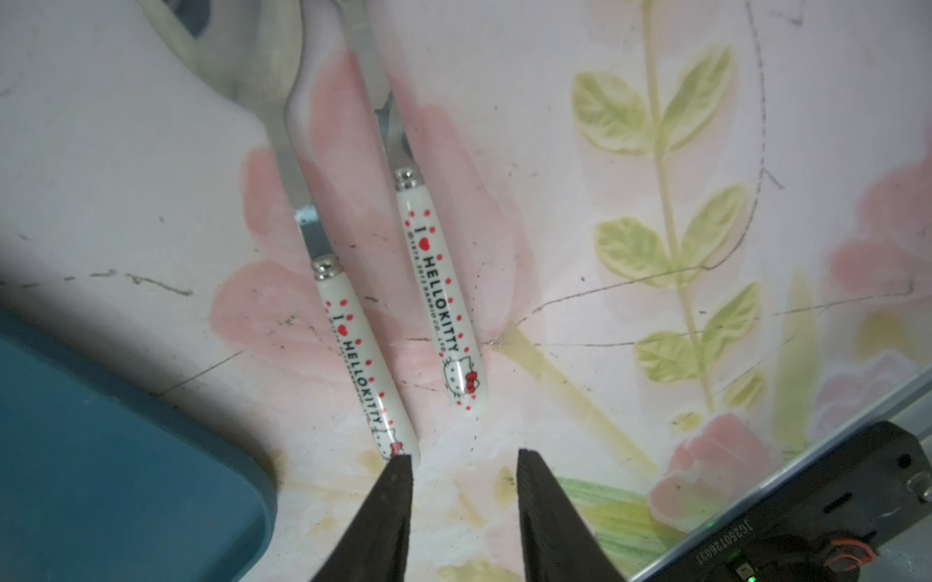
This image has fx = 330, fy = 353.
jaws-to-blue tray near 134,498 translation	13.2 centimetres left, 4.2 centimetres down, 1.8 centimetres forward
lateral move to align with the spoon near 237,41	6.2 centimetres left
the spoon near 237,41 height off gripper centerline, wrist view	10.4 centimetres up
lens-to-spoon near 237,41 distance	8.8 centimetres
